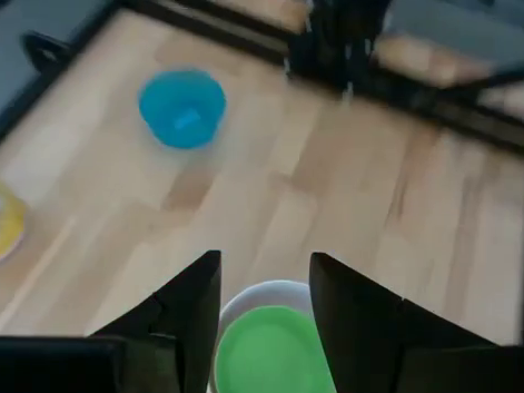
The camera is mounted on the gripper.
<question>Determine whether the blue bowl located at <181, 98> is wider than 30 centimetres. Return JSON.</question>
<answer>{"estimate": false}</answer>
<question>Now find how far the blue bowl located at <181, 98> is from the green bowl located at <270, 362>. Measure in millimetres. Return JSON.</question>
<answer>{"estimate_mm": 375}</answer>
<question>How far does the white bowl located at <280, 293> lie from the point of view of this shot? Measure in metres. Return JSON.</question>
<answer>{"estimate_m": 0.370}</answer>
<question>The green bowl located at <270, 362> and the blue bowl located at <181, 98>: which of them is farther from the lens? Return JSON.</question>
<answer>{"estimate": "blue bowl"}</answer>
